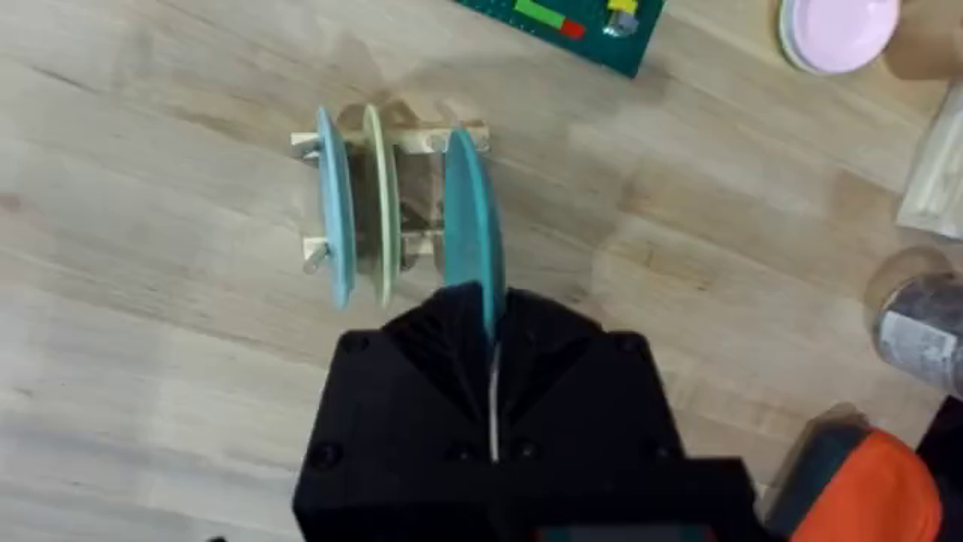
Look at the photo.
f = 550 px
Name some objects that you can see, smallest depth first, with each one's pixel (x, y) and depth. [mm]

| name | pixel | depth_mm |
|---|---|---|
| light blue plate | [336, 204] | 261 |
| light green plate | [385, 244] | 267 |
| orange and gray object | [849, 482] | 453 |

